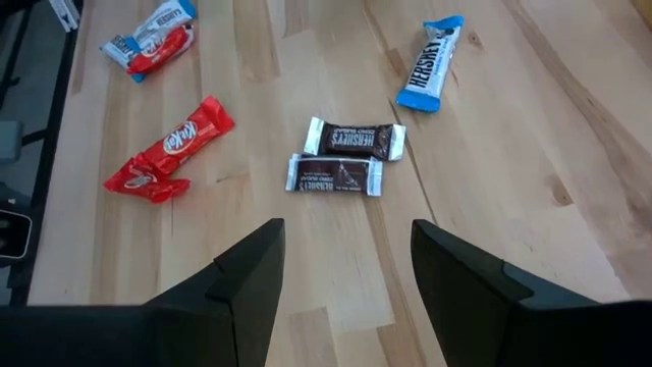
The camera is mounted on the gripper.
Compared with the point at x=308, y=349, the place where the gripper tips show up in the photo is higher.
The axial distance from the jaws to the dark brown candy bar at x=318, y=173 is 14.9 cm.
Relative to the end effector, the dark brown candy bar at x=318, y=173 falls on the left.
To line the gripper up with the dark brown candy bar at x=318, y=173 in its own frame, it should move 1.6 cm to the left and 3.0 cm down.
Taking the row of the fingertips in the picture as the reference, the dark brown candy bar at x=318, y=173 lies above it.
